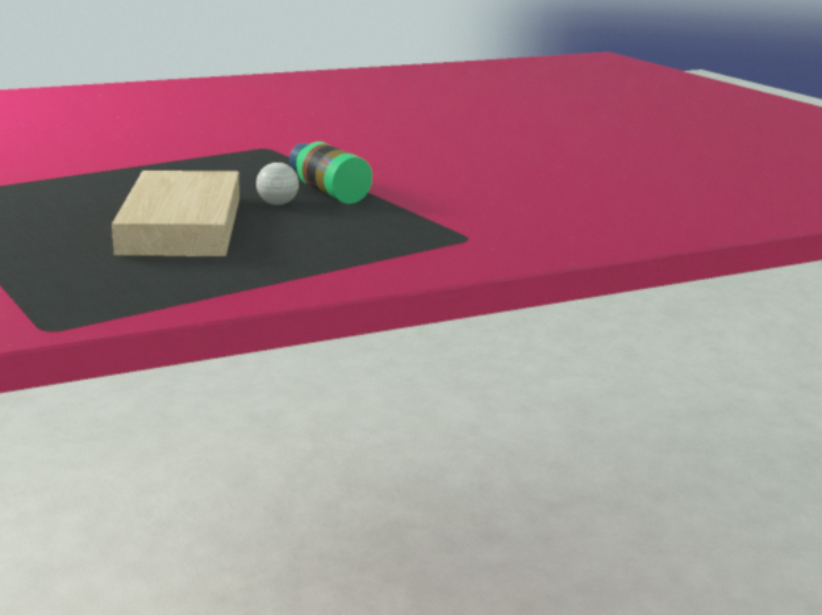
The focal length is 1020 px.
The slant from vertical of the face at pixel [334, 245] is 90°.
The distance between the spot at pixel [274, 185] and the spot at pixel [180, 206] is 4.3 in.
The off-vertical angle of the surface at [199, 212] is 90°.
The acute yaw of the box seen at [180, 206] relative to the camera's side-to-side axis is 85°.
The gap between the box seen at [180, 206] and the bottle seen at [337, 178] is 2.6 in.
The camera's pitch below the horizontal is 23°.
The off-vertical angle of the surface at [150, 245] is 0°.
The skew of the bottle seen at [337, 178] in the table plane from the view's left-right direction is 55°.
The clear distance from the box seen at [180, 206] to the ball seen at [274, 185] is 0.7 in.
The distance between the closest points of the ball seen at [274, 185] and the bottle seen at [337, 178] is 0.8 in.
